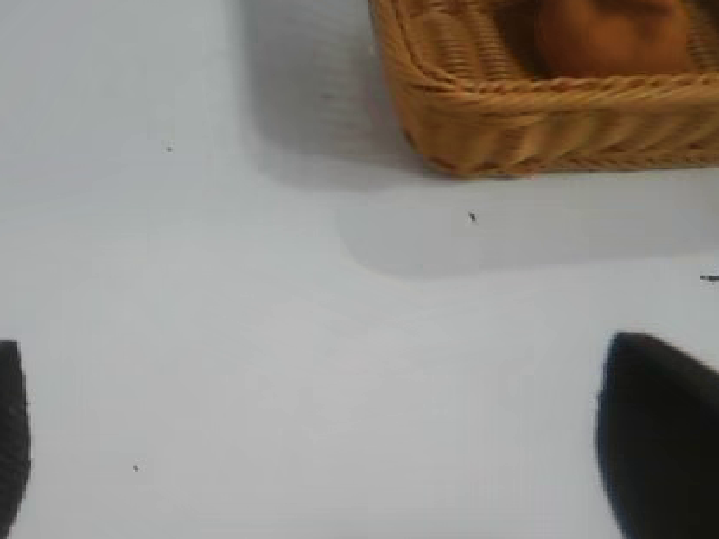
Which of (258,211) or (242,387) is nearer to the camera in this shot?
(242,387)

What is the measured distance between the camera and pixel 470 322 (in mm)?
432

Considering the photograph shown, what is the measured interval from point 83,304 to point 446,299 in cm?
17.3

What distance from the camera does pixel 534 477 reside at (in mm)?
392

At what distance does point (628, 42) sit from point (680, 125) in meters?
0.058

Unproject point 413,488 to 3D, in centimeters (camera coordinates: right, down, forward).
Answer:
(2.2, 9.1, 38.1)

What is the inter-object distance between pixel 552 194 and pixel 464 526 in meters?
0.189

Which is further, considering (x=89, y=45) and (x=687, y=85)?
(x=89, y=45)

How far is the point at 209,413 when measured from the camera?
0.391 metres

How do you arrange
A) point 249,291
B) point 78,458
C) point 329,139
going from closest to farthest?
point 78,458, point 249,291, point 329,139

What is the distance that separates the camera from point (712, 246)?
47.3 centimetres

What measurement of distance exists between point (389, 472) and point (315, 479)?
3.2cm

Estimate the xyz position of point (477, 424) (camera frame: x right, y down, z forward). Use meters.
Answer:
(0.052, 0.068, 0.402)

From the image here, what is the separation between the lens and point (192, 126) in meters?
0.487

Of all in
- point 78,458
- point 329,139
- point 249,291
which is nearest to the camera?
point 78,458

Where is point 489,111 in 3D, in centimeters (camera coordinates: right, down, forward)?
(5.9, -7.1, 40.2)

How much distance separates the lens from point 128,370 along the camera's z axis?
0.398 m

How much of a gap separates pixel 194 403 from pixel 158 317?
0.158 ft

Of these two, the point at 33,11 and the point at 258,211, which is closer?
the point at 258,211

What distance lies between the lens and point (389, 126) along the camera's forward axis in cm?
49.9

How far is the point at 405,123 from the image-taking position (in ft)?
1.519

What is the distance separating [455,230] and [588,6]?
5.74 inches

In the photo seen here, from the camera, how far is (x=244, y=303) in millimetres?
425
